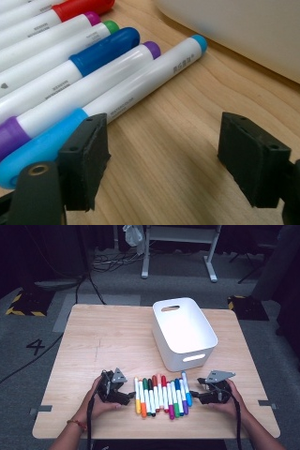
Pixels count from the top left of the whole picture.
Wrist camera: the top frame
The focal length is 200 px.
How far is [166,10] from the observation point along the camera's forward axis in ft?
0.48

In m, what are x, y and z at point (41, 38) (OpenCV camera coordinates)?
(-0.068, -0.047, 0.126)

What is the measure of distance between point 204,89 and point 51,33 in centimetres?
10.3

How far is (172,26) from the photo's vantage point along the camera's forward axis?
0.15 meters

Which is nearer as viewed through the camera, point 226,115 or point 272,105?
point 226,115

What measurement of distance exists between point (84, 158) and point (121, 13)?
0.14 metres

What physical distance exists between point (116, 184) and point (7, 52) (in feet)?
0.33

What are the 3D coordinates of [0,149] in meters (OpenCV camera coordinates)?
(-0.070, 0.017, 0.093)

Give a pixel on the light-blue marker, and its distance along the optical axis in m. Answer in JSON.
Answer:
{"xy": [136, 82], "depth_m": 0.110}

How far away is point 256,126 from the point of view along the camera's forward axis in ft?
0.25

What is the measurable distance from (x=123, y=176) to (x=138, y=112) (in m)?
0.04

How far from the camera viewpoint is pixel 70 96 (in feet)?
0.34

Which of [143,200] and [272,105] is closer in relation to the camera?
[143,200]

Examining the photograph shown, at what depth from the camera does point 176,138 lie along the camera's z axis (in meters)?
0.11

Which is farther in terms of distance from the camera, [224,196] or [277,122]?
[277,122]

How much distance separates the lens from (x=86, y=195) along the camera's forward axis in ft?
0.20

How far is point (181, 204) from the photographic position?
0.10 metres

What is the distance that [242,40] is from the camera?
0.13 metres
